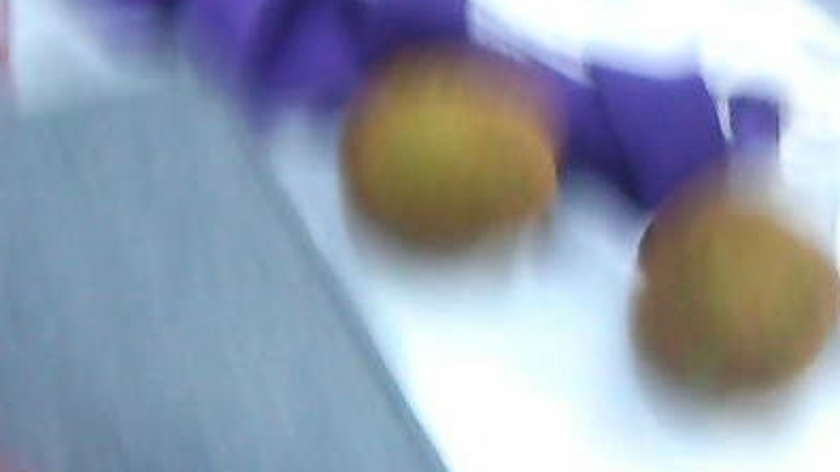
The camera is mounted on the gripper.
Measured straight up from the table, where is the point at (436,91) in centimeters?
approx. 4.7 cm
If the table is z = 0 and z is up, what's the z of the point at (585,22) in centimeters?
approx. 4.7 cm
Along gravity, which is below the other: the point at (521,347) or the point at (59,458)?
the point at (521,347)
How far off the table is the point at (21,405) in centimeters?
approx. 3.5 cm
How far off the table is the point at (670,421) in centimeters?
approx. 0.0 cm
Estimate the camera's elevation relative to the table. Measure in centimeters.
approx. 25.1 cm
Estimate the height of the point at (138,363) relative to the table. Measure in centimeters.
approx. 3.5 cm
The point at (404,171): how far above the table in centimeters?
approx. 3.8 cm
